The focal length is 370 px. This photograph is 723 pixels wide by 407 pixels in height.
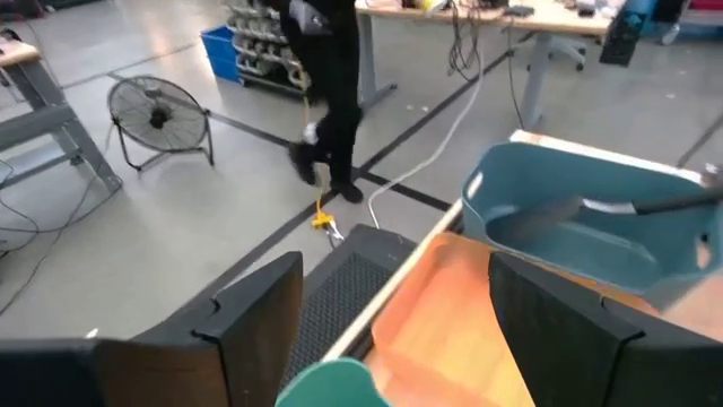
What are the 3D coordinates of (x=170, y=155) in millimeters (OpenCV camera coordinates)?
(-1370, -363, 2562)

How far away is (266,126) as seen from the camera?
2.78 metres

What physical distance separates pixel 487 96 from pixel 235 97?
2140mm

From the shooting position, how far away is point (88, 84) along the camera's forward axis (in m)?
3.56

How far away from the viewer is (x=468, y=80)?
3.14 m

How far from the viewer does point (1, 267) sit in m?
1.83

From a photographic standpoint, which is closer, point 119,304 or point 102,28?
point 119,304

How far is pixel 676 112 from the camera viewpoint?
8.197ft

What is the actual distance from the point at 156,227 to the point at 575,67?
137.96 inches

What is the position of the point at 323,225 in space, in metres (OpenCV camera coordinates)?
(-0.210, 0.095, 1.885)

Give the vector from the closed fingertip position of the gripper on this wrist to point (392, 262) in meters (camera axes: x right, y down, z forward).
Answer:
(0.048, 0.097, 0.650)

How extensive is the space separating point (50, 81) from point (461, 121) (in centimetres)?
244.7

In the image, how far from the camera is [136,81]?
218.6 cm

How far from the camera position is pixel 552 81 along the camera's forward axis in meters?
3.00

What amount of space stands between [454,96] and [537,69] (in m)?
0.84

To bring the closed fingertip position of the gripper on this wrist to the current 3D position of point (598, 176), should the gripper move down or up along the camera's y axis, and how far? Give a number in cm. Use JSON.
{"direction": "up", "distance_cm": 6.2}

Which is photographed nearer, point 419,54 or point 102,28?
point 419,54

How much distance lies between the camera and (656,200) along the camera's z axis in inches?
17.77

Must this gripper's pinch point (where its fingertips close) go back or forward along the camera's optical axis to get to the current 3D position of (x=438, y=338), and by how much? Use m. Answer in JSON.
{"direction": "forward", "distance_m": 0.336}

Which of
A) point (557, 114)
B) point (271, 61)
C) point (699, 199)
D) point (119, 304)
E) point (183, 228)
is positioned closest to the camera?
point (699, 199)

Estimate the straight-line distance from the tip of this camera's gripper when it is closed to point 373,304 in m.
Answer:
0.38

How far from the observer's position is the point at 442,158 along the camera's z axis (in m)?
2.30

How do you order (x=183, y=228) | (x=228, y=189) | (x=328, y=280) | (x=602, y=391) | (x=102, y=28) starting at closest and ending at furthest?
1. (x=602, y=391)
2. (x=328, y=280)
3. (x=183, y=228)
4. (x=228, y=189)
5. (x=102, y=28)

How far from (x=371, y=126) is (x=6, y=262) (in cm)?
224.4

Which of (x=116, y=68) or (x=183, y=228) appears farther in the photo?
(x=116, y=68)

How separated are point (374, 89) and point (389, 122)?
0.41 metres

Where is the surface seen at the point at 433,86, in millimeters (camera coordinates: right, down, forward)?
(586, -1026, 3112)
